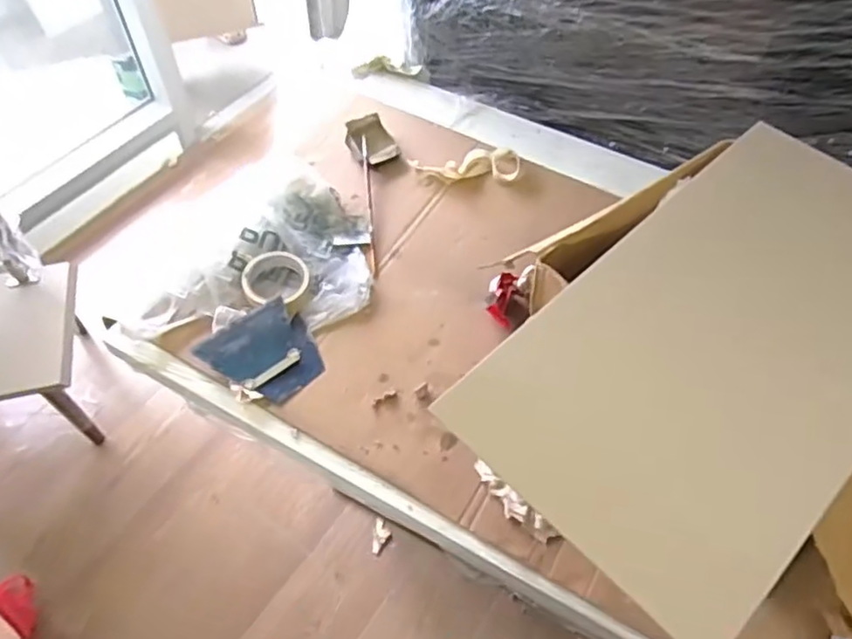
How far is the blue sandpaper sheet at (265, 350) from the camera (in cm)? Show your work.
Opposite edges: (215, 372), (300, 316)
True size ~ 13.8 cm
Size in pixels = sqrt((300 - 215)**2 + (372 - 316)**2) = 102 px
Focal length ~ 650 px
Depth = focal length * true size / size in pixels = 650 * 13.8 / 102 = 87.9 cm
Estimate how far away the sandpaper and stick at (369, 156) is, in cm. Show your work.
Opposite edges: (346, 121), (376, 276)
True size ~ 25.7 cm
Size in pixels = sqrt((376 - 346)**2 + (276 - 121)**2) = 158 px
Depth = focal length * true size / size in pixels = 650 * 25.7 / 158 = 105.7 cm
